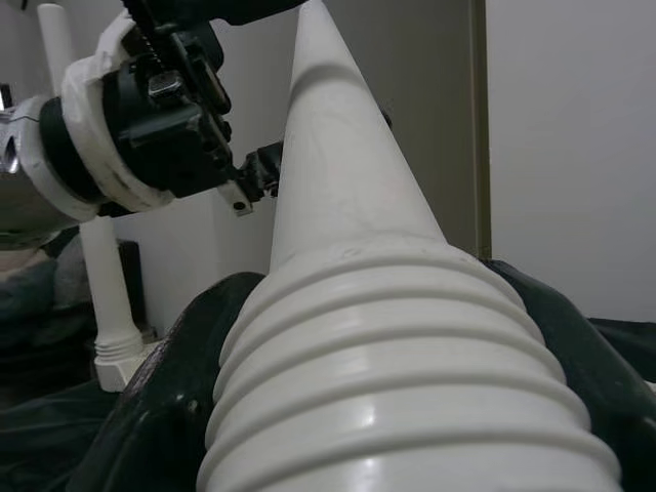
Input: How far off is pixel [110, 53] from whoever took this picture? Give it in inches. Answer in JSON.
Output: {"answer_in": 6.1}
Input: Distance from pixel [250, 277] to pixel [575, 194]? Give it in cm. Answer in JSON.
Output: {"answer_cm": 56.3}
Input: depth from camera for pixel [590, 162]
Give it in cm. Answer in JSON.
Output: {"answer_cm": 51.5}
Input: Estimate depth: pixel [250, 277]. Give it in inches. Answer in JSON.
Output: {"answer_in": 3.2}
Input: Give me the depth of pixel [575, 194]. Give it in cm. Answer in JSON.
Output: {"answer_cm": 52.9}
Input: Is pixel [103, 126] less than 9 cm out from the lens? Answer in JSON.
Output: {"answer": false}
